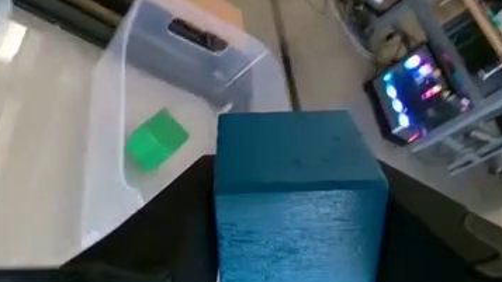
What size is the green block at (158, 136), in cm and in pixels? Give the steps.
Physical span ≈ 4.3 cm
Edges: (132, 162), (176, 120)
Span in the image = √((176 - 132)² + (162 - 120)²) = 61 px
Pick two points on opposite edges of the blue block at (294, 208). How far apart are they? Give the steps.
Physical span ≈ 3.1 cm
Edges: (216, 210), (386, 207)
Span in the image = √((386 - 216)² + (210 - 207)²) = 170 px
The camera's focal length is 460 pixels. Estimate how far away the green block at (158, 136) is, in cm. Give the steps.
Depth = focal length × physical span / span in the image = 460 × 4.3 / 61 = 32.4 cm
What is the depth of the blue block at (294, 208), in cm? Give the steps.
Depth = focal length × physical span / span in the image = 460 × 3.1 / 170 = 8.4 cm
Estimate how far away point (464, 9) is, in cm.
325.5
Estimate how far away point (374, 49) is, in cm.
360.2
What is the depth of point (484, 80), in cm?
284.2
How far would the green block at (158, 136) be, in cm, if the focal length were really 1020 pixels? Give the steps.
Depth = focal length × physical span / span in the image = 1020 × 4.3 / 61 = 71.9 cm
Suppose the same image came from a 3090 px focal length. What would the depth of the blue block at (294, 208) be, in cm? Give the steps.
Depth = focal length × physical span / span in the image = 3090 × 3.1 / 170 = 56.3 cm
